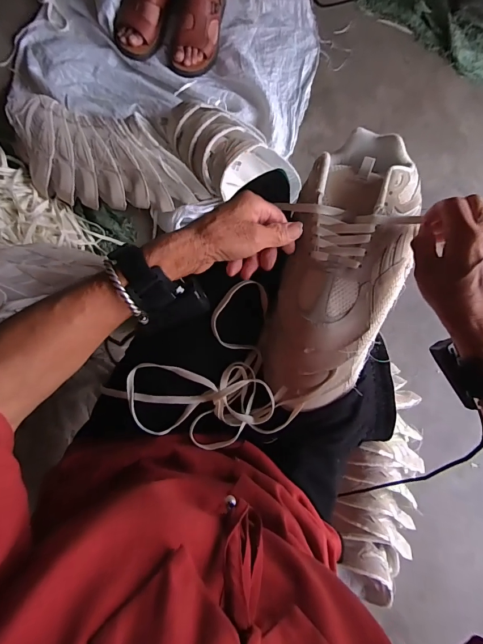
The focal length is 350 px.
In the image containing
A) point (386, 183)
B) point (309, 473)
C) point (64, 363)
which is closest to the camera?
point (64, 363)

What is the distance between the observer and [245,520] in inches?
11.63

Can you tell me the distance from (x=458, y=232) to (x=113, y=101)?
1074 mm

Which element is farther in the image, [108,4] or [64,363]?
[108,4]

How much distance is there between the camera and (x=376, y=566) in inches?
31.46

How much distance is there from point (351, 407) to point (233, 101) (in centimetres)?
94.2

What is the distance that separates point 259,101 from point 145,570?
1.12m

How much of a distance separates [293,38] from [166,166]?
0.61 m

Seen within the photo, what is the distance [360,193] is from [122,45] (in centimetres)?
104.6

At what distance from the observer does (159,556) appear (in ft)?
0.73

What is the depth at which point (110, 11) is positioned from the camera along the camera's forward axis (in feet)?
3.33

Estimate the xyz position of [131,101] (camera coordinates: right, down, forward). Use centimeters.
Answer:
(-32.6, -65.5, 104.4)

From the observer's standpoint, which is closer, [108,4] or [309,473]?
[309,473]

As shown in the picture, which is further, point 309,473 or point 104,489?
point 309,473

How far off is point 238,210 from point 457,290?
8.48 inches

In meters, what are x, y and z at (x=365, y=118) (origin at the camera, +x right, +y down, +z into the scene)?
(0.388, -0.639, 1.101)

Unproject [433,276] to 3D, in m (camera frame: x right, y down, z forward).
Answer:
(0.191, -0.045, 0.348)

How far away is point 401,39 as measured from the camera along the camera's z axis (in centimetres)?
113.3

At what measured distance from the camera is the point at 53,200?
893 millimetres

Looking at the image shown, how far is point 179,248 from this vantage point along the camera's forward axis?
289 millimetres

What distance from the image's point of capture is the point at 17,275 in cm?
59.2

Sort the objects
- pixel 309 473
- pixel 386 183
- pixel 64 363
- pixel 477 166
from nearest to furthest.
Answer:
pixel 64 363
pixel 386 183
pixel 309 473
pixel 477 166

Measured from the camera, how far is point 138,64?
1034 mm
